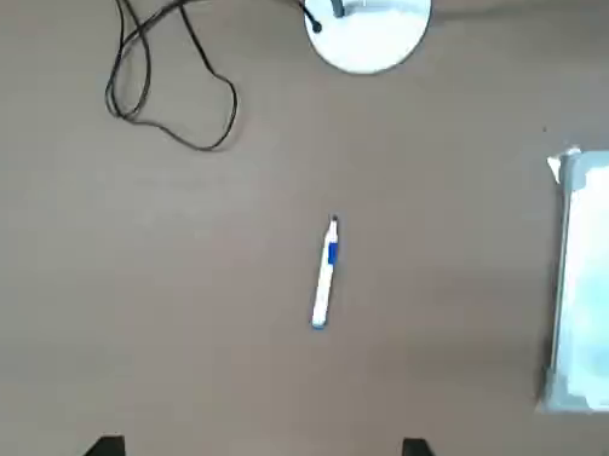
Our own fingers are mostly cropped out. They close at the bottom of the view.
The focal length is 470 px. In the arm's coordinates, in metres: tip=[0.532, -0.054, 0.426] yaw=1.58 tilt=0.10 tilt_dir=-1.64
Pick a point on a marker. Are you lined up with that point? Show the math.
Marker: pixel (331, 238)
Spot straight below the gripper: (325, 294)
Offset right in the picture: about 0.007 m
Offset up in the picture: about 0.067 m
Picture right, in the arm's axes = (cos(yaw), sin(yaw)) = (cos(1.58), sin(1.58)) = (-0.009, 1.000)
Picture up, in the arm's axes = (-sin(yaw), cos(yaw)) = (-1.000, -0.009)
Move = offset right * picture right + offset up * picture up = 0.007 * (-0.009, 1.000) + 0.067 * (-1.000, -0.009) = (-0.067, 0.006) m
Goal = tip + move = (0.532, -0.054) + (-0.067, 0.006) = (0.465, -0.048) m
Length of the move = sqrt((-0.067)^2 + 0.006^2) = 0.067 m
Lined up (within 0.02 m)? 0.067 >= 0.02, so no
